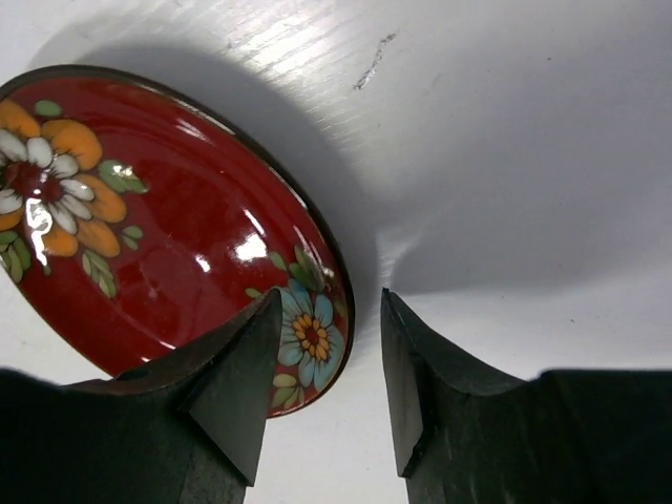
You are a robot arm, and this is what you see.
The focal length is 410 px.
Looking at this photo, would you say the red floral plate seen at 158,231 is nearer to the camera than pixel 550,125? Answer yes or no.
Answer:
no
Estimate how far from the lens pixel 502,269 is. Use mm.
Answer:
about 135mm
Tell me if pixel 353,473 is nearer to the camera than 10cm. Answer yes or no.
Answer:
no
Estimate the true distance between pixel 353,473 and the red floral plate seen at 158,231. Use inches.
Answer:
about 6.7in
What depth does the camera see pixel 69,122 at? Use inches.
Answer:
about 5.2in
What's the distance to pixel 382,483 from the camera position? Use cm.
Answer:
about 22.9cm
